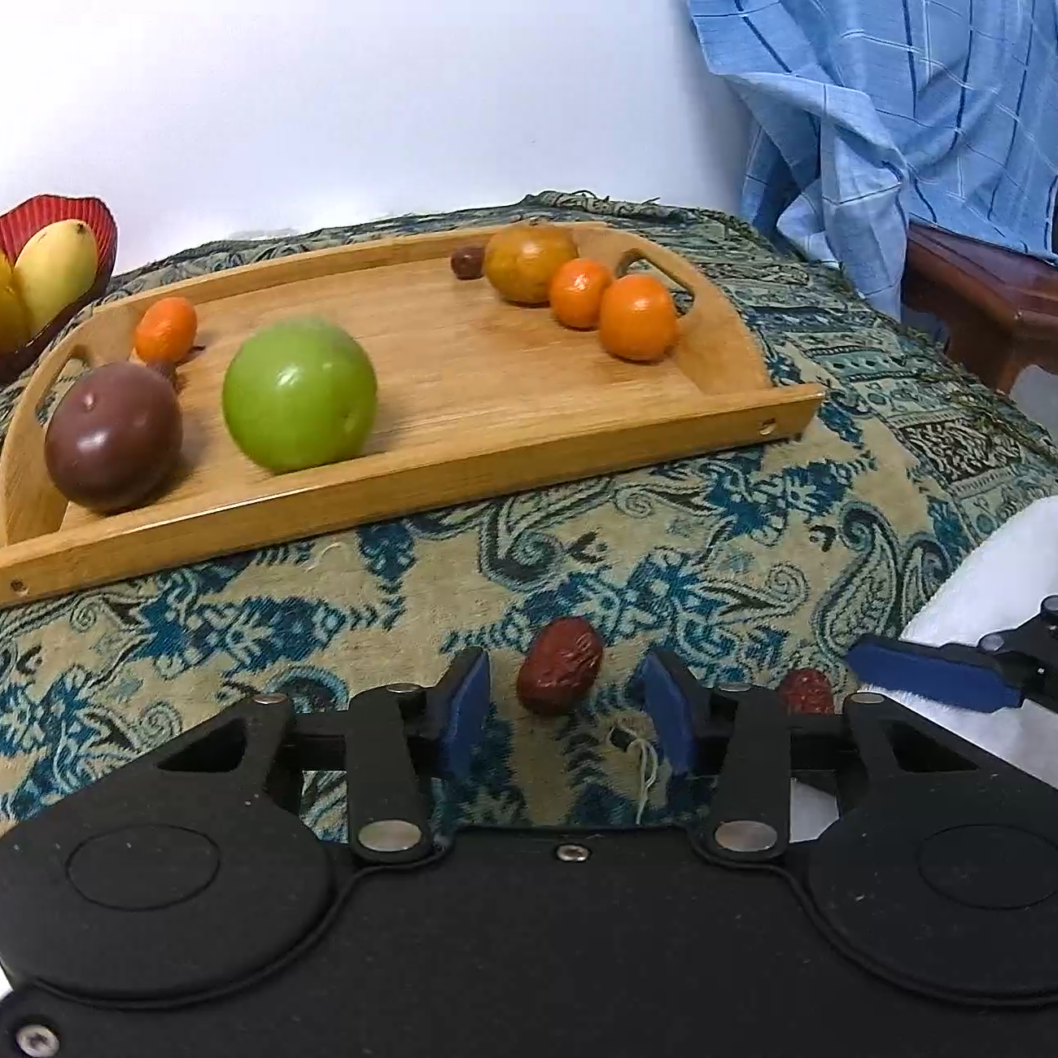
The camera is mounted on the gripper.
Wiping the photo from its right edge toward its left edge, which gets reached sooner, the red date seen at <561, 664> or the green apple?
The red date.
If you removed whichever of the green apple or the purple fruit seen at <113, 436> is further right in the image, which would remain?
The purple fruit.
Trimming the picture strip by strip from its bottom, does the red date seen at <561, 664> survive longer than the small date seen at <465, 263>?
No.
In a camera coordinate system whose z axis points into the scene, would the red date seen at <561, 664> sit at a higher z than the small date seen at <465, 263>?
No.
Seen from the reverse side of a transparent slide of this photo, which side of the purple fruit seen at <113, 436> is the red date seen at <561, 664> on: right or left?
Left.
